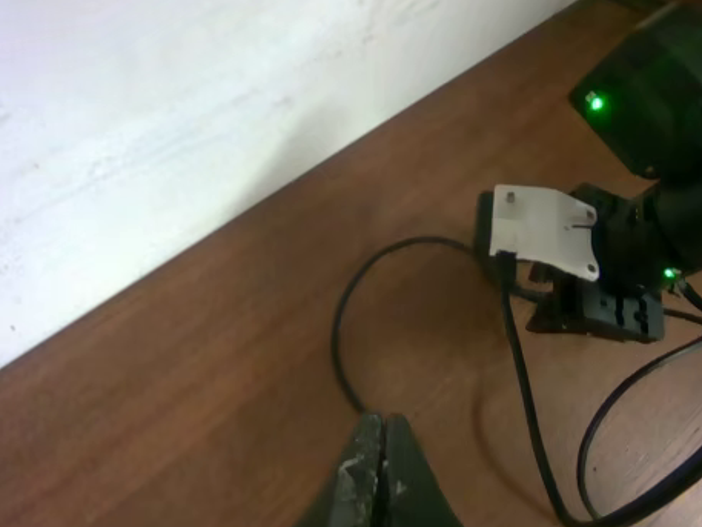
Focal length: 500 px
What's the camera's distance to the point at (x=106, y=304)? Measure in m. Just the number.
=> 0.446
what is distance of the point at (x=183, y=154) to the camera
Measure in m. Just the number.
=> 0.385
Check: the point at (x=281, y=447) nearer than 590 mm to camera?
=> yes
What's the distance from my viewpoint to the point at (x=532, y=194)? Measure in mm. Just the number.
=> 316
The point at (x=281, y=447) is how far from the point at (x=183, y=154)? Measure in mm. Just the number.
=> 234
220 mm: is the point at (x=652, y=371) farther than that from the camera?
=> yes
